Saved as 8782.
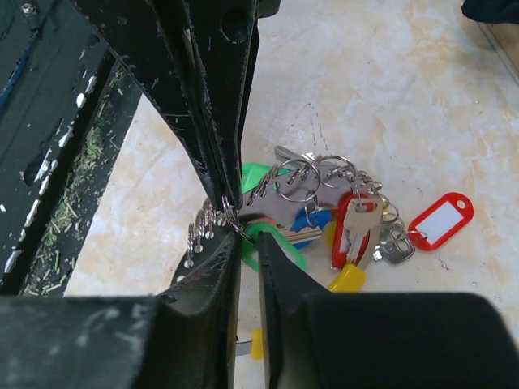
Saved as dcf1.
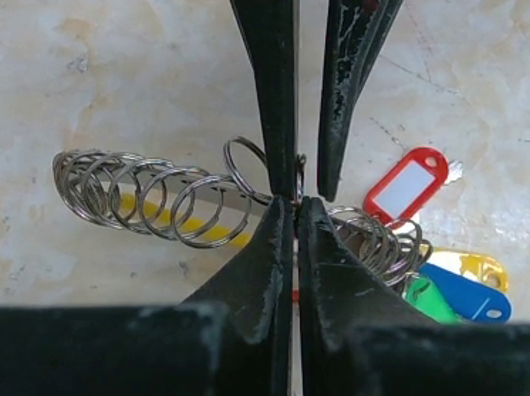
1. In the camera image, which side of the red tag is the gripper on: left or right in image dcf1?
left
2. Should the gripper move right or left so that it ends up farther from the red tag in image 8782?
left
